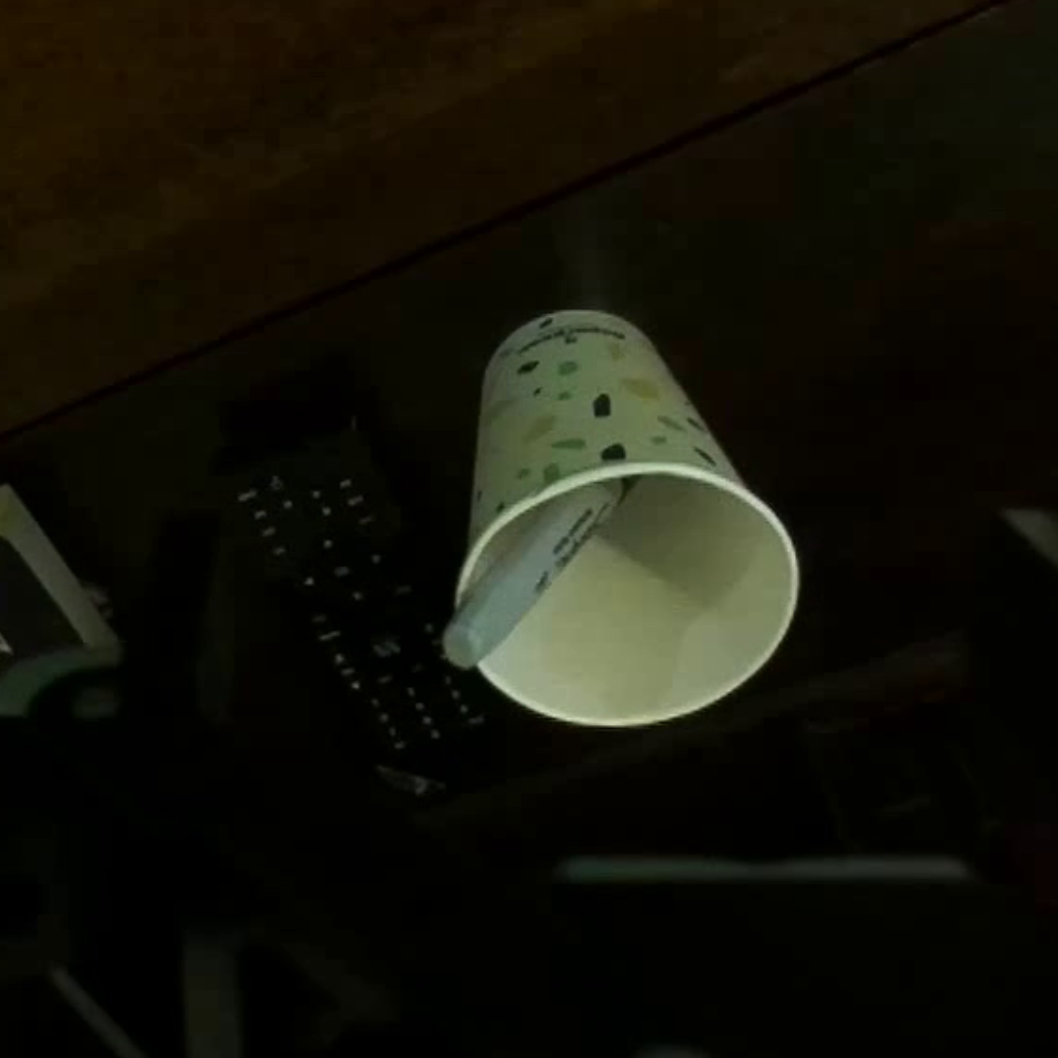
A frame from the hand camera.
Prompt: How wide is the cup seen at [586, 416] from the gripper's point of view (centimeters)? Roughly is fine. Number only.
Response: 8

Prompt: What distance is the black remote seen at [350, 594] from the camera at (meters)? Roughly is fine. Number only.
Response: 0.47

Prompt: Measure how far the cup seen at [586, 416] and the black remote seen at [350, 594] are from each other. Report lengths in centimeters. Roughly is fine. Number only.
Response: 13

